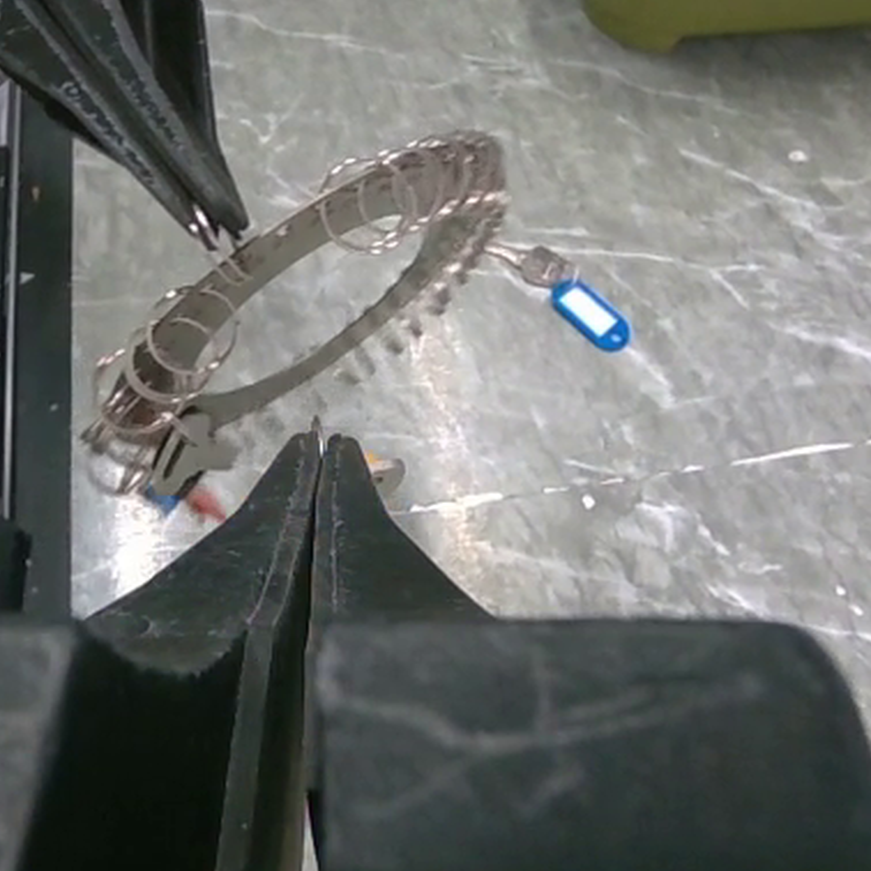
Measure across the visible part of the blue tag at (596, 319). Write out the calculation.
True size ≈ 4.8 cm
Opposite edges: (556, 285), (625, 343)
Apparent size = √((625 - 556)² + (343 - 285)²) = 90 px
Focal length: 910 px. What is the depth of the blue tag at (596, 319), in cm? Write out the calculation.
Depth = focal length × true size / apparent size = 910 × 4.8 / 90 = 48.5 cm
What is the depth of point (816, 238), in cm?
51.0
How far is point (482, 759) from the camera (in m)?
0.03
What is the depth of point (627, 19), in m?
0.56
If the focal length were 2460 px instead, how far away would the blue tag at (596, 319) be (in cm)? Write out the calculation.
Depth = focal length × true size / apparent size = 2460 × 4.8 / 90 = 131.2 cm
